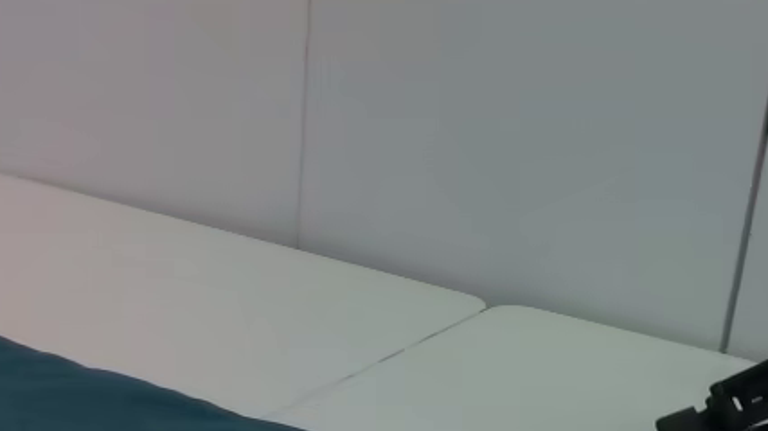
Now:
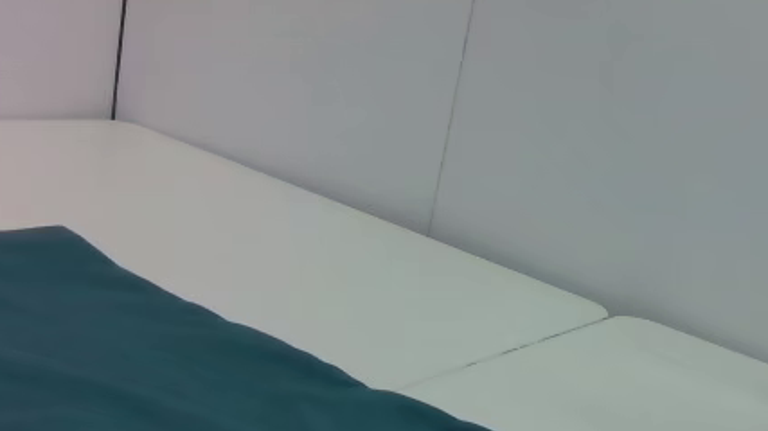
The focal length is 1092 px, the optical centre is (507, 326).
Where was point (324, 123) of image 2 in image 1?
[173, 144]
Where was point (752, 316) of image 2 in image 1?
[627, 291]
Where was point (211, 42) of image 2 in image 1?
[43, 73]
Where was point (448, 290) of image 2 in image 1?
[321, 302]
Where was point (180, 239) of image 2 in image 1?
[31, 285]
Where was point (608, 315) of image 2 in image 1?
[486, 306]
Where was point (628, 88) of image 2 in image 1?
[477, 78]
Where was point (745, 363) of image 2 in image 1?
[625, 338]
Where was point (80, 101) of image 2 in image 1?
out of view
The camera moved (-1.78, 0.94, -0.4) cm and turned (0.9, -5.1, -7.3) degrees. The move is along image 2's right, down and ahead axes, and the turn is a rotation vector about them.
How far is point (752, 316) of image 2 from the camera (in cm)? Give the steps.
Same point in image 1: (627, 291)
Lens distortion: small
Without the rotation = (627, 291) rotated by (-0.9, 5.1, 7.3) degrees = (729, 330)
Parallax in x = 729 - 752 = -23 px
Pixels from centre = 729 - 507 = 222 px
Depth = (focal length × move right - pixels from centre × move ahead) / parallax = (1092 × (-1.78) - 222 × (-0.4)) / (-23) = (-1943.76 - (-88.8)) / (-23) = -1854.96 / (-23) = 80.7 cm
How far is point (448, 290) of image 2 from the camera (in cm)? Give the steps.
Same point in image 1: (321, 302)
Lens distortion: small
Without the rotation = (321, 302) rotated by (-0.9, 5.1, 7.3) degrees = (423, 302)
Parallax in x = 423 - 448 = -25 px
Pixels from centre = 423 - 507 = -84 px
Depth = (focal length × move right - pixels from centre × move ahead) / parallax = (1092 × (-1.78) - (-84) × (-0.4)) / (-25) = (-1943.76 - 33.6) / (-25) = -1977.36 / (-25) = 79.1 cm
